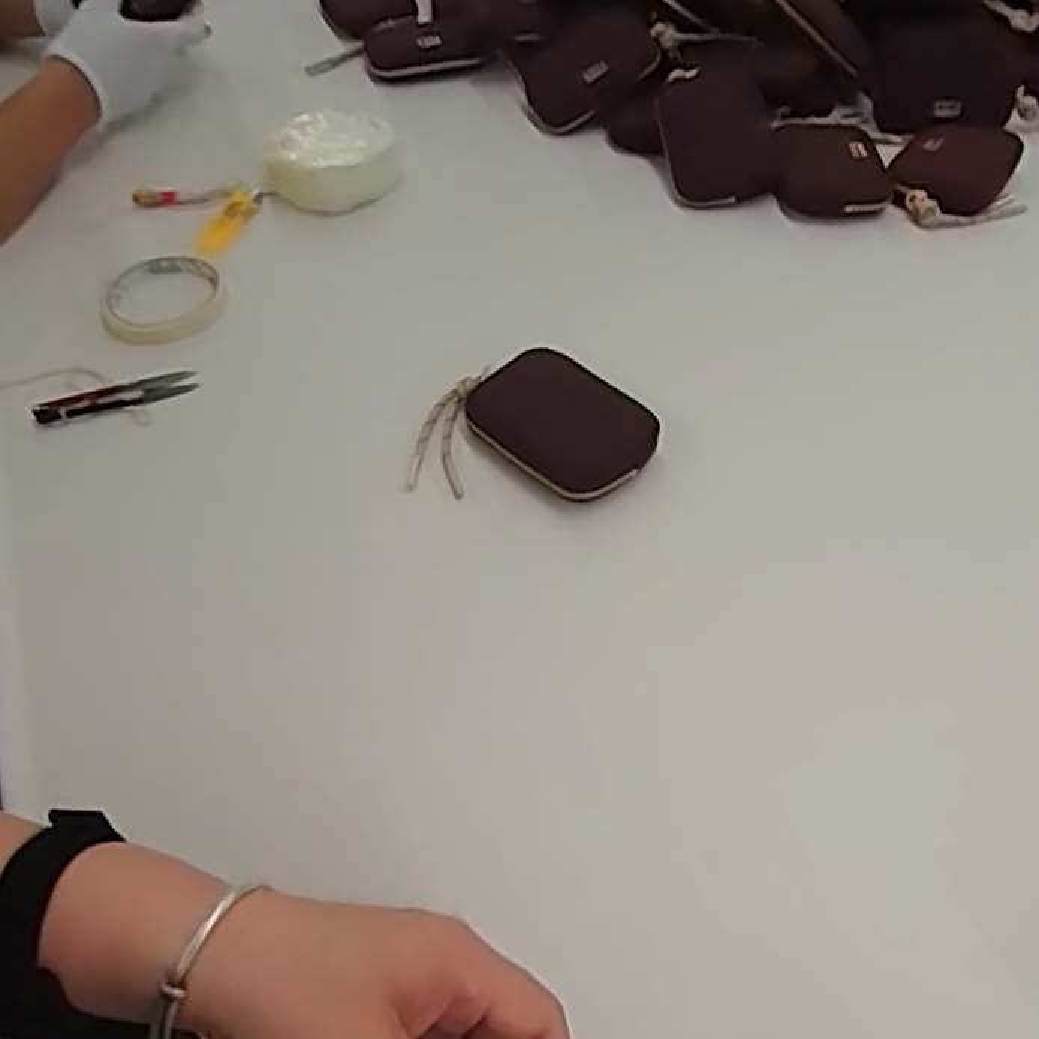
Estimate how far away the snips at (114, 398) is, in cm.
62.9
